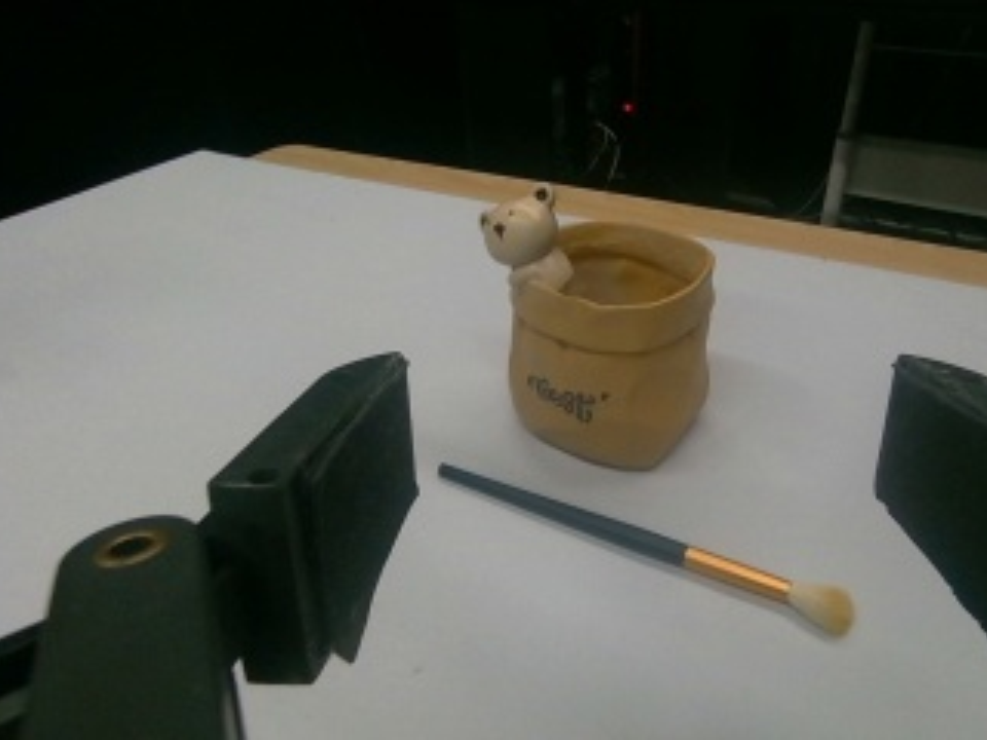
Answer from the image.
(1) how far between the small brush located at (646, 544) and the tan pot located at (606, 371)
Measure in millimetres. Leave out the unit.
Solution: 62
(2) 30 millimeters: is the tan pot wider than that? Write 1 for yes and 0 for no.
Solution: 1
